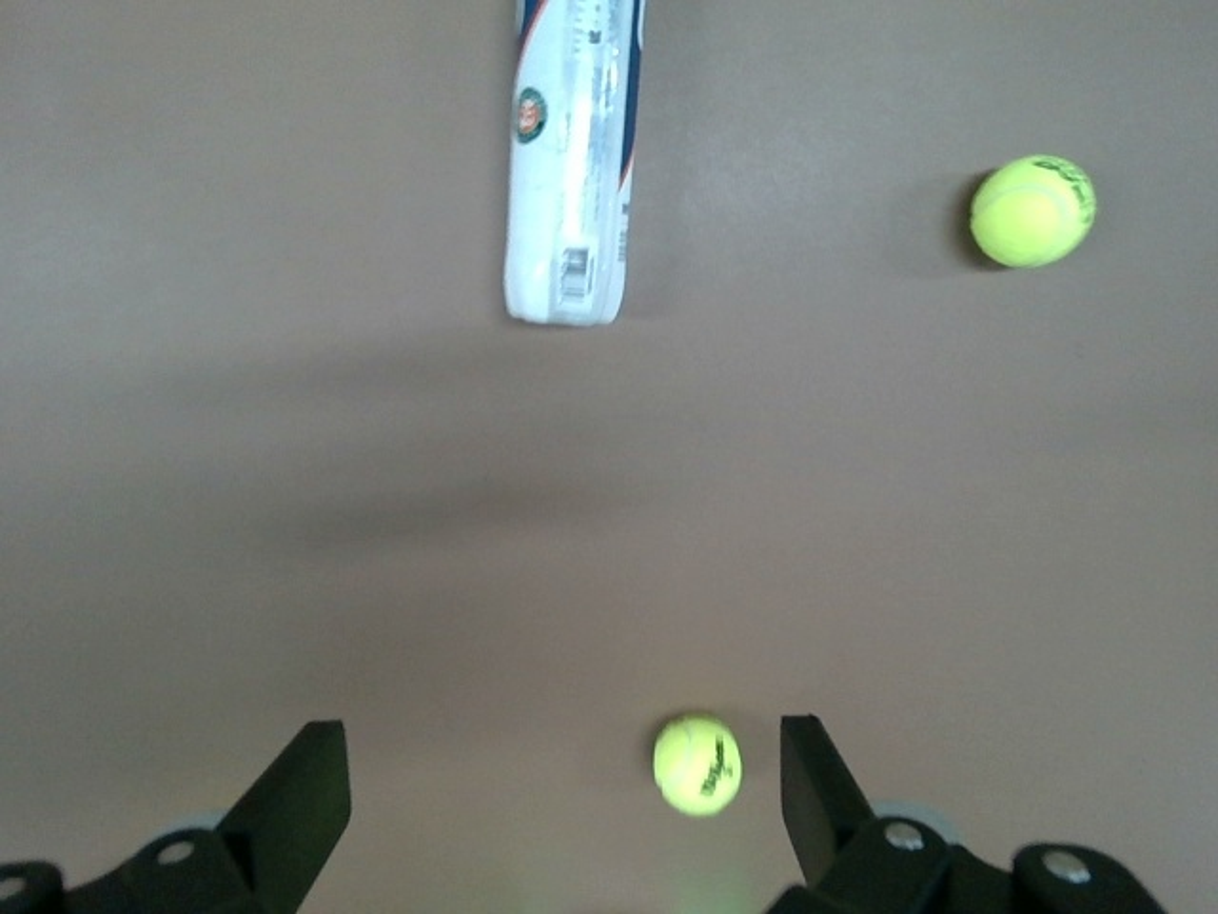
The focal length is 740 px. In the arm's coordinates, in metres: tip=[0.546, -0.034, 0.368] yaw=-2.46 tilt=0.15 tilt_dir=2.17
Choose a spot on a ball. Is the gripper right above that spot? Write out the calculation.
Ball: pixel (1034, 208)
Where the gripper would land: (599, 407)
Offset right in the picture ≈ 0.262 m
Offset up in the picture ≈ 0.130 m
Picture right, in the arm's axes = (cos(yaw), sin(yaw)) = (cos(-2.46), sin(-2.46)) = (-0.777, -0.630)
Picture up, in the arm's axes = (-sin(yaw), cos(yaw)) = (0.630, -0.777)
Move = offset right × picture right + offset up × picture up = 0.262 × (-0.777, -0.630) + 0.130 × (0.630, -0.777) = (-0.122, -0.266) m
Goal = tip + move = (0.546, -0.034) + (-0.122, -0.266) = (0.424, -0.300) m
Distance to move = √((-0.122)² + (-0.266)²) = 0.293 m
Lined up (within 0.02 m)? 0.293 ≥ 0.02, so no
